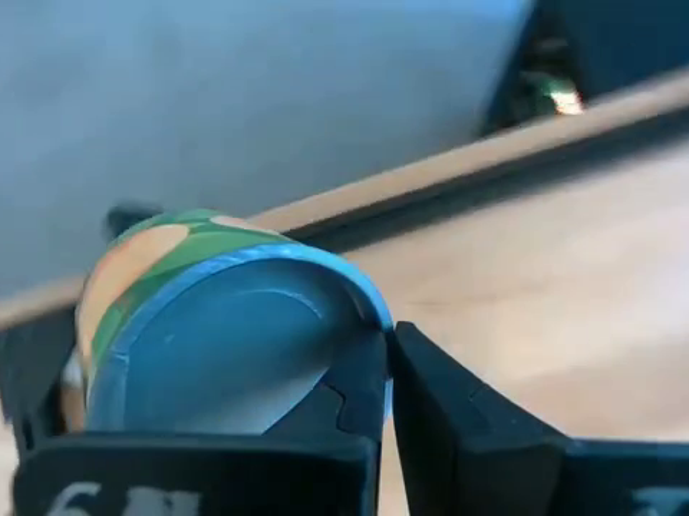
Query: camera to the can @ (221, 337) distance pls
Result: Depth: 0.10 metres.
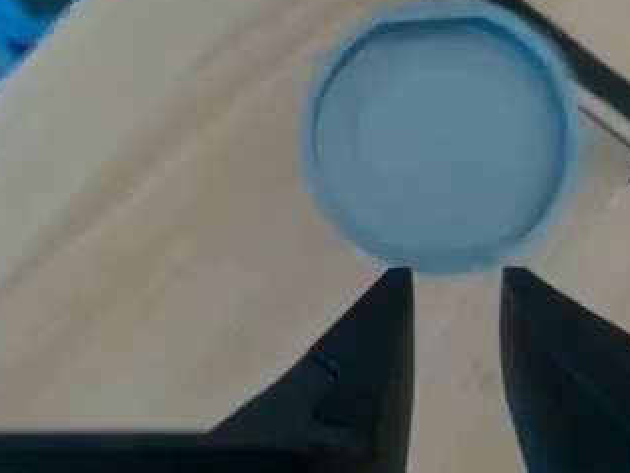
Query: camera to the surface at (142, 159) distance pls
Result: Depth: 0.23 metres.
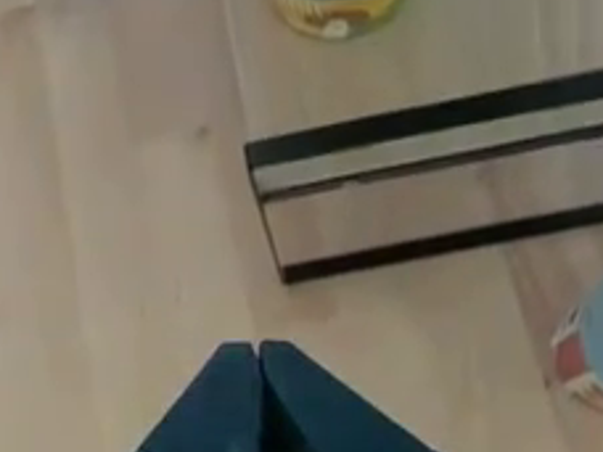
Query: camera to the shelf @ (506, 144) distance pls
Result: Depth: 0.33 metres.
